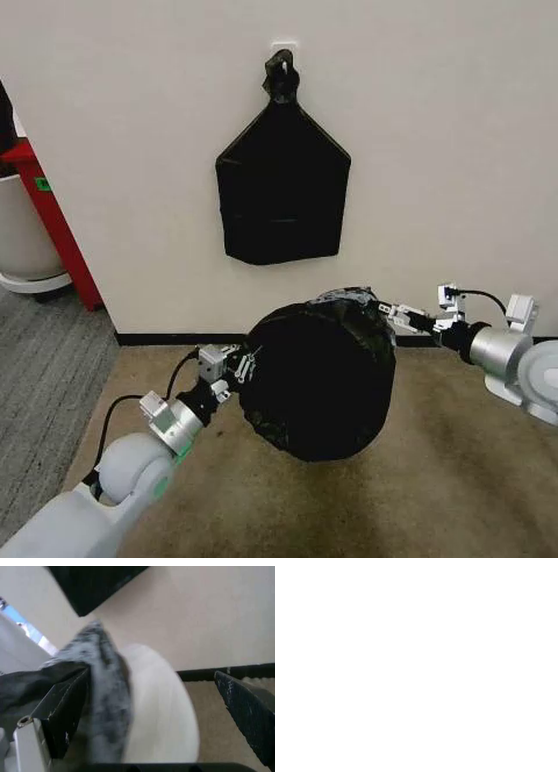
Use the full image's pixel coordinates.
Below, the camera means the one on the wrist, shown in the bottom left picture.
Input: From the camera, how far is pixel 129,600?
Output: 412 millimeters
Input: Which has more distance from the camera: pixel 245,666 or pixel 238,700?
Output: pixel 245,666
Input: Say the depth of pixel 45,607.
Output: 553 millimeters
Input: Pixel 98,586 is how far from pixel 245,666?
Output: 478 millimeters
Input: Could you estimate how far pixel 136,622 is from the camera?
Output: 463 millimeters
